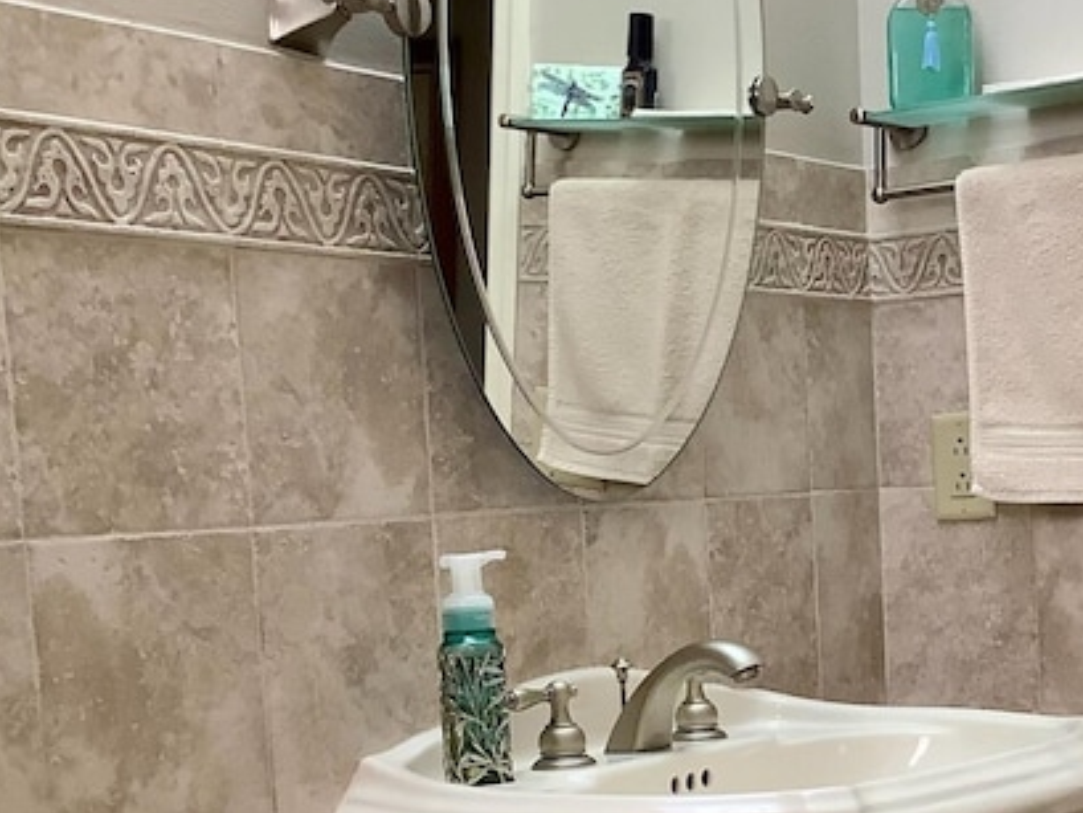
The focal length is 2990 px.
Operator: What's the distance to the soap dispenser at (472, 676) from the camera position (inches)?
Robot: About 82.2 inches from the camera.
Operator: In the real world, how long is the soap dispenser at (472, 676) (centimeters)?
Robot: Maybe 16.1 centimeters.
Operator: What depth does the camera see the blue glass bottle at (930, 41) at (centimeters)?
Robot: About 253.6 centimeters.
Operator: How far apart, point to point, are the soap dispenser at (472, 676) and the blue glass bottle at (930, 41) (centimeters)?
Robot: It comes to 78.0 centimeters.
